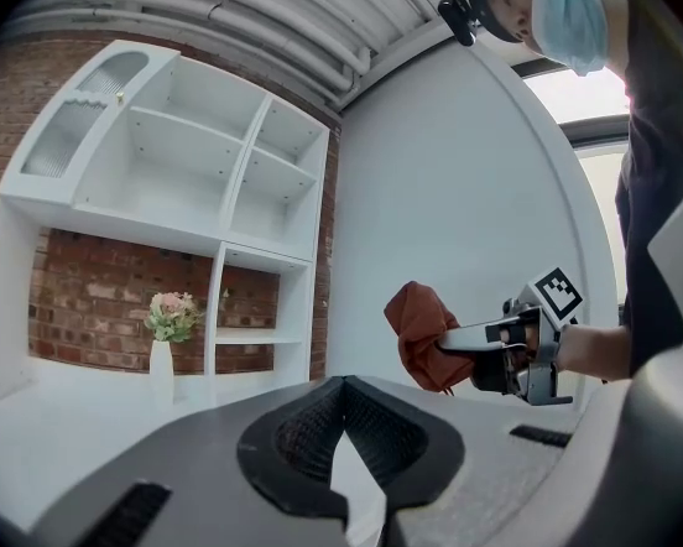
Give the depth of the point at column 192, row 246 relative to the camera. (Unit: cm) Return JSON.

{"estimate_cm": 48.9}

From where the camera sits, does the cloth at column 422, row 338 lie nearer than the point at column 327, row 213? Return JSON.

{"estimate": true}

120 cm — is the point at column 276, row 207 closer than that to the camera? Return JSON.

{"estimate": true}

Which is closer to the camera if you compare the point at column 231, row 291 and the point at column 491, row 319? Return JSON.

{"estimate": "point at column 491, row 319"}

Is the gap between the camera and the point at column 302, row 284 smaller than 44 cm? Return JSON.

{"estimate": false}

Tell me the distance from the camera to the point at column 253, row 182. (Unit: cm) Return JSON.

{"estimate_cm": 67.6}

